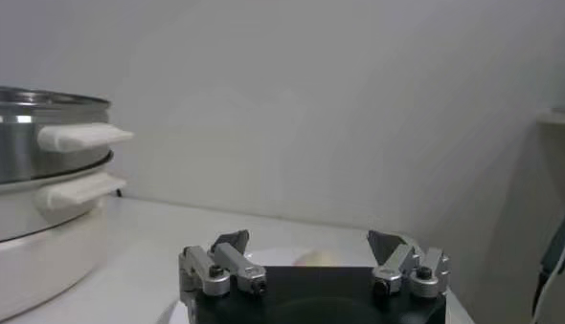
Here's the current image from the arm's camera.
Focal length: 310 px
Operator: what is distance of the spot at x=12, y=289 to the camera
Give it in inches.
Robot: 12.3 inches
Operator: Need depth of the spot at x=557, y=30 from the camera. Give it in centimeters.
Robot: 51.1 centimeters
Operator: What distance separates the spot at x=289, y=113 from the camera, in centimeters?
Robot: 60.8 centimeters
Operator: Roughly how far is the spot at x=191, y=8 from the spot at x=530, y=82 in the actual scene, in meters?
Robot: 0.633 meters
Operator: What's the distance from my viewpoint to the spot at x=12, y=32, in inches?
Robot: 26.0 inches
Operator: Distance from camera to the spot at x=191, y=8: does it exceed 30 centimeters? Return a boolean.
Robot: true
